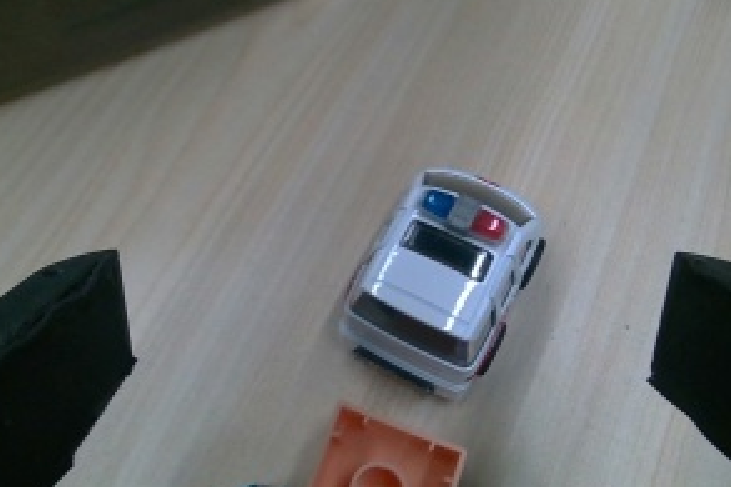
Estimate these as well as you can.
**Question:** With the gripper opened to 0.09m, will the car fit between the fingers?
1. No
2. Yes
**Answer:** 2

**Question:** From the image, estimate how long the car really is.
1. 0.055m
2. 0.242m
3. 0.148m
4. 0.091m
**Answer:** 1

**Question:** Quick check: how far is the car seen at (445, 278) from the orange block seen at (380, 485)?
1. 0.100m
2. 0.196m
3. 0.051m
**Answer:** 3

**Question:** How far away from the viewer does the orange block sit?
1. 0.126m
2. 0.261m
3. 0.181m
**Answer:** 1

